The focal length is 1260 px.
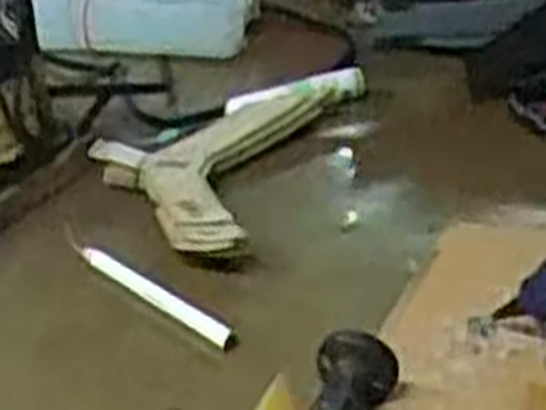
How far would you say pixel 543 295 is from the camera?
512mm

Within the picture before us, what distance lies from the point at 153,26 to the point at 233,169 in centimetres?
19.6

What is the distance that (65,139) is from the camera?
2.352 ft

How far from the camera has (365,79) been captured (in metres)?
0.78

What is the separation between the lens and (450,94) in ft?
2.61

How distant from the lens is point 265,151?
2.341ft

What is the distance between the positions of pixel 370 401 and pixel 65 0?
0.46 metres

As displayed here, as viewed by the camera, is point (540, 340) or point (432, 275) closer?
point (540, 340)

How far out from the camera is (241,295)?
0.60m

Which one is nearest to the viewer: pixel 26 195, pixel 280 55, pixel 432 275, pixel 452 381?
pixel 452 381

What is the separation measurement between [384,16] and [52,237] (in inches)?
11.88

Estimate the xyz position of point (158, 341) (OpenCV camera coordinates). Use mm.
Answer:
(-53, 62, 578)

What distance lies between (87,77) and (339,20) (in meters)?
0.18

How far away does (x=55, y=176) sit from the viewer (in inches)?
27.22

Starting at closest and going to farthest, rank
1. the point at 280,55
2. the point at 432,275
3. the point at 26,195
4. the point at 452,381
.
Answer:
the point at 452,381
the point at 432,275
the point at 26,195
the point at 280,55

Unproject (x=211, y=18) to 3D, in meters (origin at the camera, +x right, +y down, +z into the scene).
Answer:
(-0.042, -0.126, 0.844)

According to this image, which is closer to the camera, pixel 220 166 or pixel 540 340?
pixel 540 340

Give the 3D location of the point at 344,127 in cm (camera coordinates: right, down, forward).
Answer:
(4.2, -4.6, 74.9)

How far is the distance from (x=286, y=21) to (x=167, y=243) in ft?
1.00

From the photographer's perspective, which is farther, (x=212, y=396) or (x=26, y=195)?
(x=26, y=195)

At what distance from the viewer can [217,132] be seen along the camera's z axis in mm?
721

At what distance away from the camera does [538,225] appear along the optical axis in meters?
0.62

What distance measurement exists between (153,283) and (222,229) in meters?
0.04
